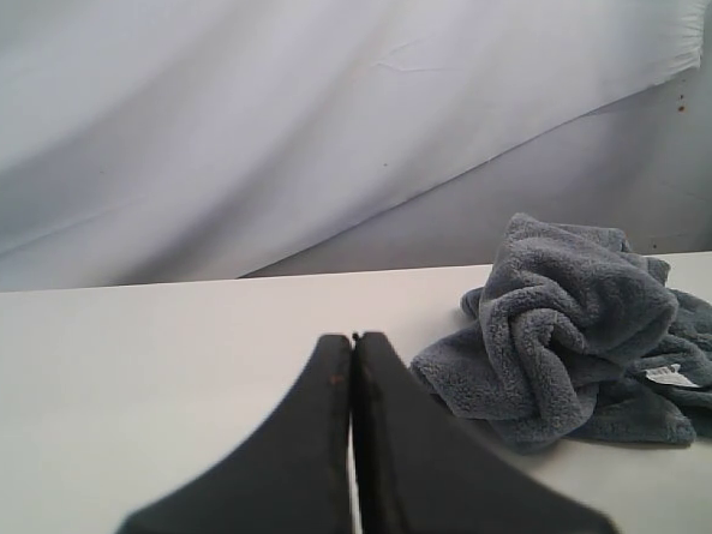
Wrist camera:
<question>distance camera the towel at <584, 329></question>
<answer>32.0 centimeters.</answer>
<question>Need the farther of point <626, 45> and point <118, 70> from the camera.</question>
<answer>Point <626, 45>.</answer>
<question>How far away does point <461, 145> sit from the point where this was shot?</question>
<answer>71.9 centimeters.</answer>
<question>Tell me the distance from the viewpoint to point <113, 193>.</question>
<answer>65.5 centimeters.</answer>
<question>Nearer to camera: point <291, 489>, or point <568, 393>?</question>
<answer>Point <291, 489>.</answer>
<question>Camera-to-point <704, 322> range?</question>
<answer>38.0 centimeters.</answer>
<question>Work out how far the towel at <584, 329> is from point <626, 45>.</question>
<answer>50.9 centimeters.</answer>
